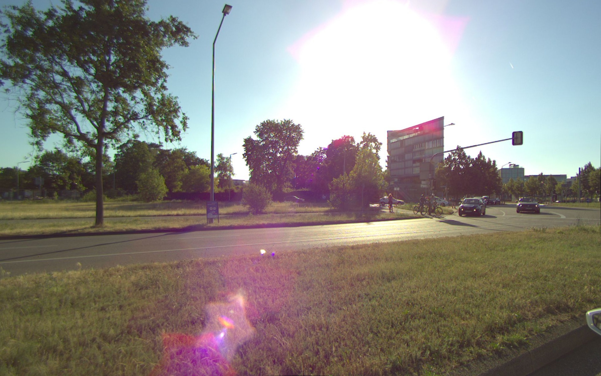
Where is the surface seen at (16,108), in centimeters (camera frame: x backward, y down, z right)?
(-1346, -342, -1252)

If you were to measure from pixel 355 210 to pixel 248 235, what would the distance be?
1544cm

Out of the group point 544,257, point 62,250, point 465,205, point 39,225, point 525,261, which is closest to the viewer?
point 525,261

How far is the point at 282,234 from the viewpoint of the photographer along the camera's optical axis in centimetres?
1163

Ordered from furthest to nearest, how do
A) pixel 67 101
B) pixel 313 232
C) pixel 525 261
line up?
pixel 67 101
pixel 313 232
pixel 525 261

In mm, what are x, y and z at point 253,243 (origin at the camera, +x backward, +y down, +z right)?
(-9261, 1542, -1493)

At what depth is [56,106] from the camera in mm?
14186

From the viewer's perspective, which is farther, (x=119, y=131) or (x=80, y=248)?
(x=119, y=131)

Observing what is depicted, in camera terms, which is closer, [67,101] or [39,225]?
[39,225]

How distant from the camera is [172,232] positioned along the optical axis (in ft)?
41.4

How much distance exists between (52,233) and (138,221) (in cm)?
352

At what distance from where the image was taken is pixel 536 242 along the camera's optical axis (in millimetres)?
8056

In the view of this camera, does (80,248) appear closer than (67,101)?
Yes

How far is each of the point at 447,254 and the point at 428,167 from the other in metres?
23.8

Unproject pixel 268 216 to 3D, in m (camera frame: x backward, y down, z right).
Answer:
(-19.54, 1.58, -2.20)

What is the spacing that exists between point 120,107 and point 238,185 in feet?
205

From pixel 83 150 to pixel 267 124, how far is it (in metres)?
60.7

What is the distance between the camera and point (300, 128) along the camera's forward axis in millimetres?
76456

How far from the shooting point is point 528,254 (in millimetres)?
6357

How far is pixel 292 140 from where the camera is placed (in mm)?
77736

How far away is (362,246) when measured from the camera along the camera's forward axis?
7002mm

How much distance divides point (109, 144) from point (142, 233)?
6468 mm

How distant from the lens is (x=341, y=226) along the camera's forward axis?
15.1 metres
